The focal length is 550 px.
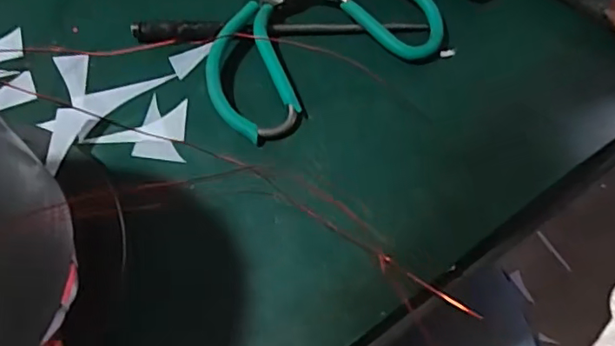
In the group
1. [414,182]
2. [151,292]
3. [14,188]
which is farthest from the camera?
[414,182]

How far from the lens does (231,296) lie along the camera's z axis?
290 mm

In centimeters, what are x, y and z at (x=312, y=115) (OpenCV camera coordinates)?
(0.3, -3.6, 34.3)

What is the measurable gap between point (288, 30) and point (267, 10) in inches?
0.76

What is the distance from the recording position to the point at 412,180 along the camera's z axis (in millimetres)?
315

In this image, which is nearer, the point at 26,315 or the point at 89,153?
the point at 26,315

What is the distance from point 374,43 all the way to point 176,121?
5.48 inches

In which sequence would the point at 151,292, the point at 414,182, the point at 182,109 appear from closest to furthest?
the point at 151,292 → the point at 414,182 → the point at 182,109

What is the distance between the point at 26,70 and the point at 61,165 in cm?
9.0

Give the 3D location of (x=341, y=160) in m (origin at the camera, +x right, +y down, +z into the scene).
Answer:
(0.020, -0.007, 0.325)

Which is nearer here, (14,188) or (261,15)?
(14,188)

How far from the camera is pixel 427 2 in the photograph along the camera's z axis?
1.220ft

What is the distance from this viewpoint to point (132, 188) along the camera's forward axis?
0.311 meters

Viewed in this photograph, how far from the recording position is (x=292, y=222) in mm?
309

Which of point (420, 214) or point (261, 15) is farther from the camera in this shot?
point (261, 15)

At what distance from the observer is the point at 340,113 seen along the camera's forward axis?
0.342 meters

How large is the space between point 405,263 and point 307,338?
0.211 feet

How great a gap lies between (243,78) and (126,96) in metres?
0.076

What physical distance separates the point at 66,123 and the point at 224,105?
3.69 inches

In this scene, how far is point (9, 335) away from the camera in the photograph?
0.214 metres

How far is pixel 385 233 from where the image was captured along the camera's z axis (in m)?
0.302

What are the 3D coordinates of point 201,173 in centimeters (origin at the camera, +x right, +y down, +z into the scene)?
(-6.2, 0.0, 32.1)

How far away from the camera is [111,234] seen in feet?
0.962
